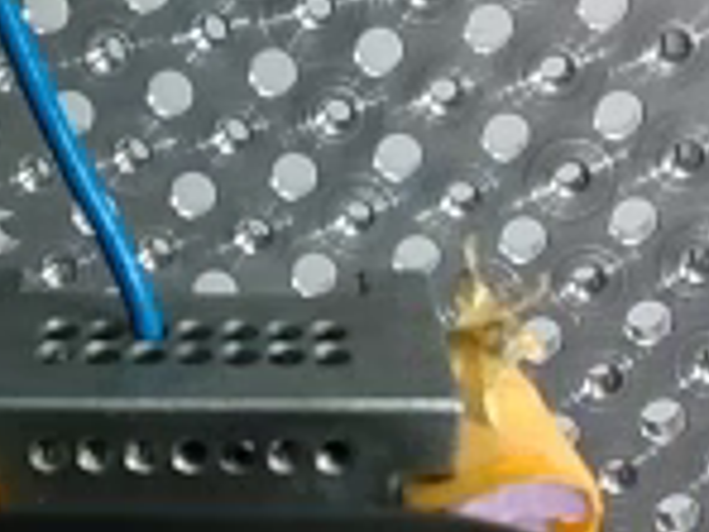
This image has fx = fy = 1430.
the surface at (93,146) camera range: 27.6 centimetres
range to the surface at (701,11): 26.4 centimetres
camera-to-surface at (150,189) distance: 27.8 centimetres
